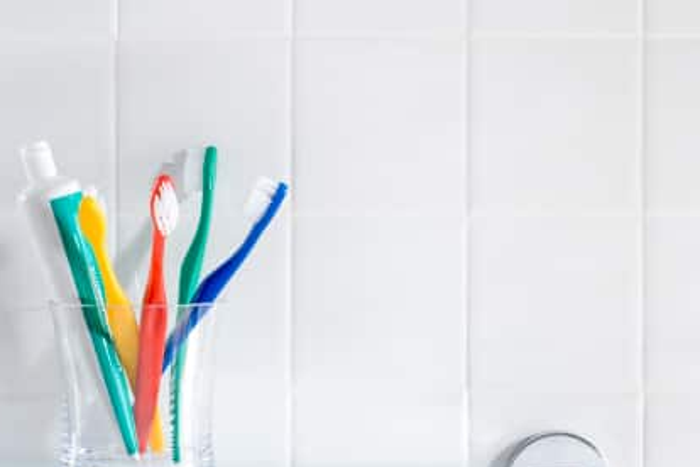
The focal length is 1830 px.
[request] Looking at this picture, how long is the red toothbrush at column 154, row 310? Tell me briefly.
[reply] around 16.2 cm
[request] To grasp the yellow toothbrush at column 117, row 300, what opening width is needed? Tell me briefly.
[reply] 1.3 cm
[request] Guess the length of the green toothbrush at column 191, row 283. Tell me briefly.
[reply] 18.7 cm end to end.
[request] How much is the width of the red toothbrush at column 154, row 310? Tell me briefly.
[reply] The red toothbrush at column 154, row 310: about 1.2 cm.
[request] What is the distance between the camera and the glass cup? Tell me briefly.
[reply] Maybe 106.3 cm.
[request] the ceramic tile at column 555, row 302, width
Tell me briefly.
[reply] 12.0 cm or so.
